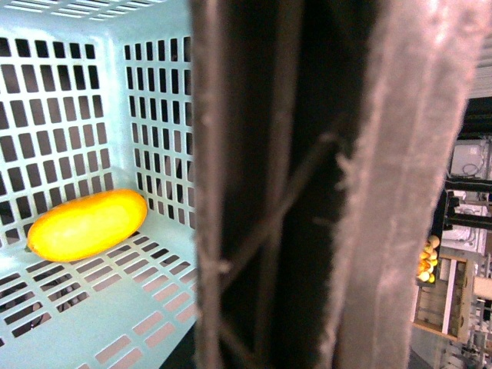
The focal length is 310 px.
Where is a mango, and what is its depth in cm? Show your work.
Pixel: (87, 224)
Endpoints: (78, 198), (96, 253)
Span in the image = √((96 - 78)² + (253 - 198)²) = 58 px
Actual span ≈ 5.8 cm
Depth = focal length · actual span / span in the image = 310 · 5.8 / 58 = 31.0 cm
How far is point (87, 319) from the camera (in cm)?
23.9
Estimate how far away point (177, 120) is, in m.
0.290
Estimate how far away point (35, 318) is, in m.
0.243
